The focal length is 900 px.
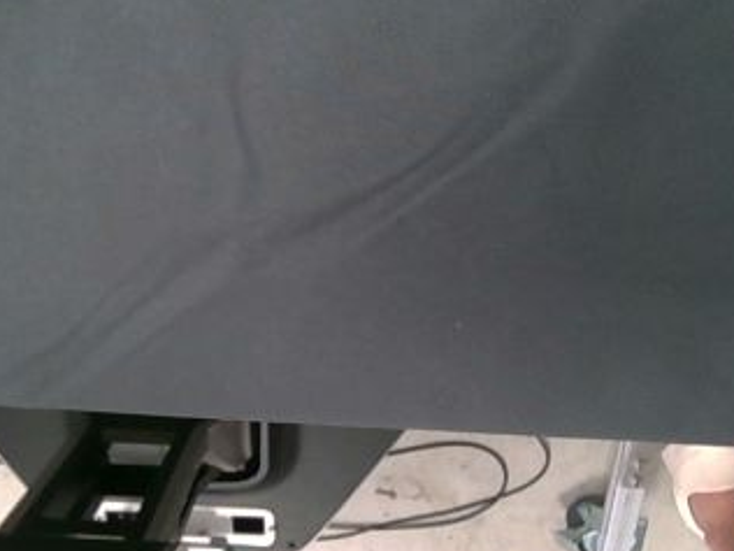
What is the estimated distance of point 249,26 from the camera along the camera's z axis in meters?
0.217

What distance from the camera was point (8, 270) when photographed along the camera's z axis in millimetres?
248

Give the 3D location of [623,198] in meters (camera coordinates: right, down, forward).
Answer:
(0.067, -0.020, 0.238)

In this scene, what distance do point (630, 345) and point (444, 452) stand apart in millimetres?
1309

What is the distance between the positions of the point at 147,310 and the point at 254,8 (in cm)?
9.0

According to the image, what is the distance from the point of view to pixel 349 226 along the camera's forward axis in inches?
9.52

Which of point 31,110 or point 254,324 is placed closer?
point 31,110

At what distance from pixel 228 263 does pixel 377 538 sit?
1477mm

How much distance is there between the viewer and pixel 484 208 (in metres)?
0.239

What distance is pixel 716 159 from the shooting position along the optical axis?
9.17 inches

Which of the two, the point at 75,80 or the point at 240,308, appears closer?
the point at 75,80

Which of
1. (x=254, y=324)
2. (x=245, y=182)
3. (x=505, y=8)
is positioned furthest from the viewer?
(x=254, y=324)

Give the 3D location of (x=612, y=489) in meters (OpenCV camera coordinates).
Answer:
(0.381, 0.334, 1.393)

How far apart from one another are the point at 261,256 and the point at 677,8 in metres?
0.120

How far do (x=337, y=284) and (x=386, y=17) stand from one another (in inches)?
2.89

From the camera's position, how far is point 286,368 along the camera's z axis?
10.38 inches

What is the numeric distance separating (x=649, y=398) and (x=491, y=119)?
101mm

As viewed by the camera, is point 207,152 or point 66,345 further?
point 66,345

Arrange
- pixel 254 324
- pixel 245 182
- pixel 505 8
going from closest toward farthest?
1. pixel 505 8
2. pixel 245 182
3. pixel 254 324

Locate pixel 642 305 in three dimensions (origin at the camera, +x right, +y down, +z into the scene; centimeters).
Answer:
(7.7, 0.9, 25.3)

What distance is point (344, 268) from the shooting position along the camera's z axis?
0.814 ft

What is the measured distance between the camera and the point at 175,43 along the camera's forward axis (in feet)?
0.717

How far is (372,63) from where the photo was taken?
22.1 cm
